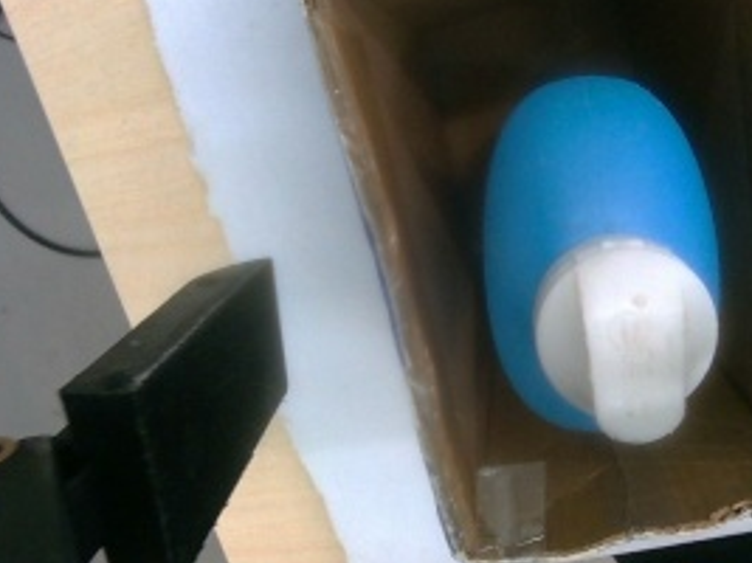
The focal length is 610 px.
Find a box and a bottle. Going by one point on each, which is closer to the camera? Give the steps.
Box: at (522, 32), depth ≈ 27.4 cm
Bottle: at (601, 266), depth ≈ 10.8 cm
Depths: 10.8 < 27.4
Closer to the camera: bottle
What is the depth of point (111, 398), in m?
0.06
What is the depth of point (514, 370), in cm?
14.1
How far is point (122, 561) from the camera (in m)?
0.07
